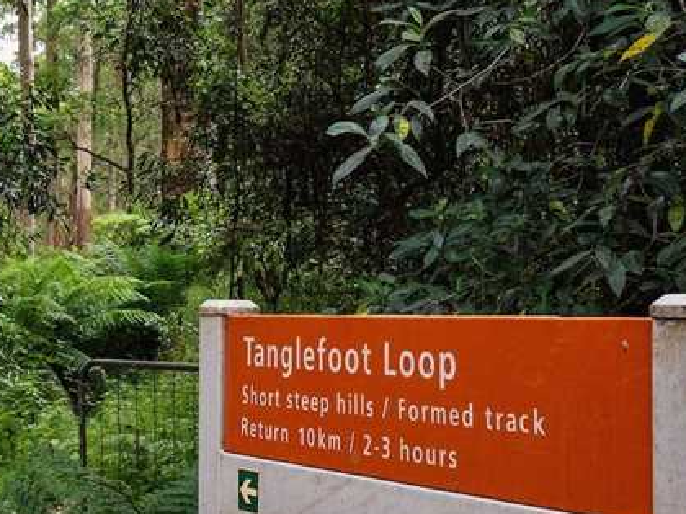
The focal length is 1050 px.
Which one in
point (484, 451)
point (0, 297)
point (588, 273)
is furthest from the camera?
point (0, 297)

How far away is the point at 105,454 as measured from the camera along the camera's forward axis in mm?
6688

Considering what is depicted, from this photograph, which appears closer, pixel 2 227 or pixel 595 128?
pixel 595 128

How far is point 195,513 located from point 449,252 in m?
1.36

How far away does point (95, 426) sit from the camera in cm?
748

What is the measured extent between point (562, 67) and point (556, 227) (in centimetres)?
58

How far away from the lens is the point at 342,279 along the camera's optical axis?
6514mm

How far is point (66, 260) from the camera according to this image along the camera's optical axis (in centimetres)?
1341

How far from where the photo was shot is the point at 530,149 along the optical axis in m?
4.44

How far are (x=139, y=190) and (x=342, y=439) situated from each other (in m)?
5.04

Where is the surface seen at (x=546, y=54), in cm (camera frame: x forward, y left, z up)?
(426, -79, 79)

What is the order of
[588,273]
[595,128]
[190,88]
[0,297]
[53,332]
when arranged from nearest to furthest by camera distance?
[588,273] → [595,128] → [190,88] → [0,297] → [53,332]

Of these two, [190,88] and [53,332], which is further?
[53,332]

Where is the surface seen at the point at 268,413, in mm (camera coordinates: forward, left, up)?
(2902, 207, -435)

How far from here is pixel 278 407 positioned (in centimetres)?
287

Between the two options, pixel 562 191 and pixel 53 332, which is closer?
pixel 562 191

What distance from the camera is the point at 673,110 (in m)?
2.81

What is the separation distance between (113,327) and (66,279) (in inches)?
35.1

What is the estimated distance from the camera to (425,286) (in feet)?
13.1

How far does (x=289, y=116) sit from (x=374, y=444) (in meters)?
3.77

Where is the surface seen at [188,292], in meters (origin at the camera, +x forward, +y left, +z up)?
(13.11, 1.95, -0.45)

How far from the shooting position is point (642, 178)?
336cm

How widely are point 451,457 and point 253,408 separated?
0.75 m
